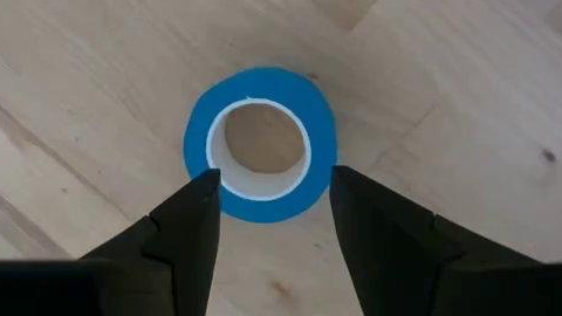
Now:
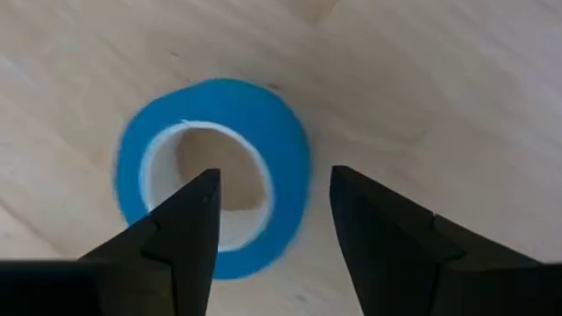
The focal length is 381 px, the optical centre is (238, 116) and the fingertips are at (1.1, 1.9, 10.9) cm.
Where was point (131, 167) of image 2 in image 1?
[201, 132]
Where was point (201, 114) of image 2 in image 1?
[260, 93]
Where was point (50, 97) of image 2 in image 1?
[118, 74]
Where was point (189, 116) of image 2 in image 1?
[251, 94]
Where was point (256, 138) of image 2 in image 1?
[304, 113]
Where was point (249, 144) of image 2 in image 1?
[296, 117]
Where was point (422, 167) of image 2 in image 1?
[420, 144]
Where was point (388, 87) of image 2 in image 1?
[400, 82]
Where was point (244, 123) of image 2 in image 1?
[290, 102]
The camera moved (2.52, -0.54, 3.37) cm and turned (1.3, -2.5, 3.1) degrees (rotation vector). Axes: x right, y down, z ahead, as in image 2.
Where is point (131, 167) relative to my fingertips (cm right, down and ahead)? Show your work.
Same point in image 1: (201, 132)
Lens distortion: small
With the camera's turn undone = (201, 132) rotated by (-1.3, 2.5, -3.1) degrees = (219, 142)
Disparity in x = 219 - 131 = 88 px
Pixels from centre = 219 - 238 = -19 px
Depth = (focal length · move right - pixels from centre · move ahead) / disparity = (381 · 2.52 - (-19) · 3.37) / 88 = (960.12 - (-64.03)) / 88 = 1024.15 / 88 = 11.6 cm
Right of the camera = (x - centre x) · depth / focal length = (131 - 238) · 11.6 / 381 = -3.3 cm
Down from the camera = (y - centre y) · depth / focal length = (167 - 116) · 11.6 / 381 = 1.6 cm
Offset = (right, down, depth) - fingertips = (-3.3, 1.6, 11.6) - (1.1, 1.9, 10.9) = (-4.4, -0.3, 0.7) cm
Between the fingers? maybe
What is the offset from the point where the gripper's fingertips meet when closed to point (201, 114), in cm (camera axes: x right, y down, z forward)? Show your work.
Same point in image 1: (260, 93)
Lens distortion: small
With the camera's turn undone = (260, 93) rotated by (-1.3, 2.5, -3.1) degrees = (276, 100)
Disparity in x = 276 - 201 = 75 px
Pixels from centre = 276 - 238 = 38 px
Depth = (focal length · move right - pixels from centre · move ahead) / disparity = (381 · 2.52 - 38 · 3.37) / 75 = (960.12 - 128.06) / 75 = 832.06 / 75 = 11.1 cm
Right of the camera = (x - centre x) · depth / focal length = (201 - 238) · 11.1 / 381 = -1.1 cm
Down from the camera = (y - centre y) · depth / focal length = (114 - 116) · 11.1 / 381 = -0.1 cm
Offset = (right, down, depth) - fingertips = (-1.1, -0.1, 11.1) - (1.1, 1.9, 10.9) = (-2.2, -2.0, 0.2) cm
Between the fingers? maybe
